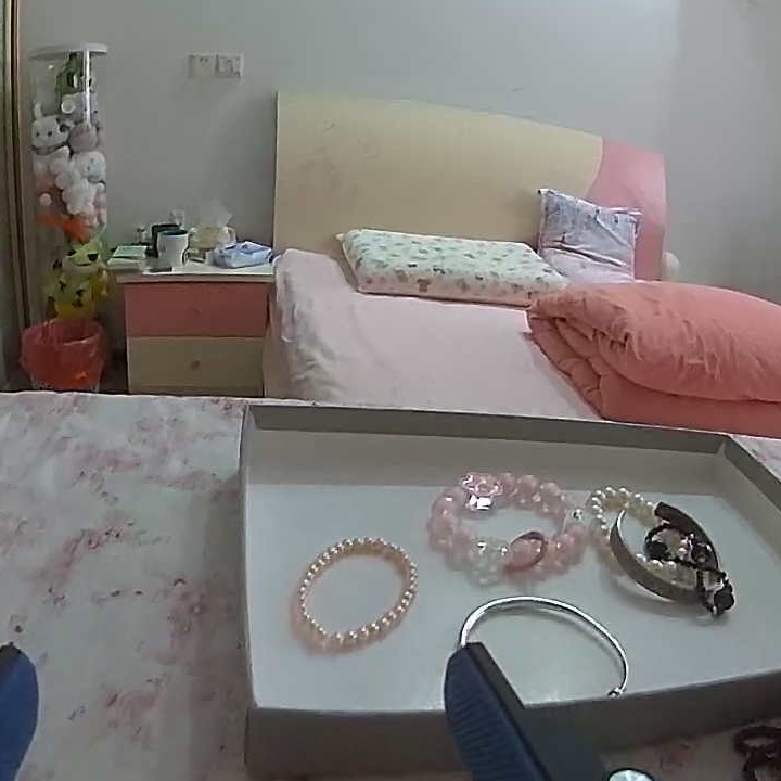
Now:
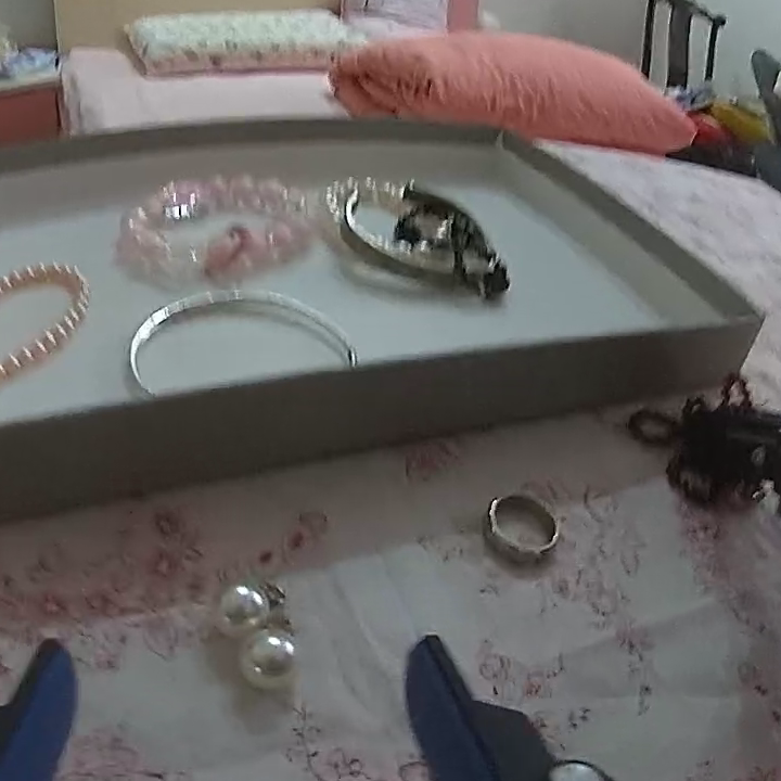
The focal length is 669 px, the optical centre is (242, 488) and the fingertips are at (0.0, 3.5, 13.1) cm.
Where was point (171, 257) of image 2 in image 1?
[478, 550]
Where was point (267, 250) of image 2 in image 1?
[554, 555]
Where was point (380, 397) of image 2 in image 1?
[652, 713]
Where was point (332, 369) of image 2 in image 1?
[623, 692]
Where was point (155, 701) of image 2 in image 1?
out of view
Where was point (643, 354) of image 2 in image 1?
out of view
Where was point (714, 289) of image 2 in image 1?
out of view
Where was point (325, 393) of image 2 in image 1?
[617, 710]
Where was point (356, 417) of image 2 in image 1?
[634, 726]
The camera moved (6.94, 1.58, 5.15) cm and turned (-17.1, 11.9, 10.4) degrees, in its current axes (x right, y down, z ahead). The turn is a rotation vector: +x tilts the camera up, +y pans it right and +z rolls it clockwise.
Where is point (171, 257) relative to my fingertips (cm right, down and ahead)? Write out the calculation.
Match in image 1: (478, 550)
Lens distortion: too large to triangulate
Depth by eye: about 25.3 cm
Right of the camera: about -2.8 cm
Down from the camera: about -9.2 cm
Offset = (right, down, depth) - fingertips = (-2.8, -9.2, 25.3) - (0.0, 3.5, 13.1) = (-2.8, -12.7, 12.2) cm
Between the fingers? no
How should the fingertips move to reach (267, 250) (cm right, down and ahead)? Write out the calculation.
Match in image 1: (554, 555)
Lens distortion: too large to triangulate
Depth by eye: about 25.4 cm
Right of the camera: about 1.0 cm
Down from the camera: about -9.5 cm
Offset = (right, down, depth) - fingertips = (1.0, -9.5, 25.4) - (0.0, 3.5, 13.1) = (1.0, -13.0, 12.3) cm
Between the fingers? no
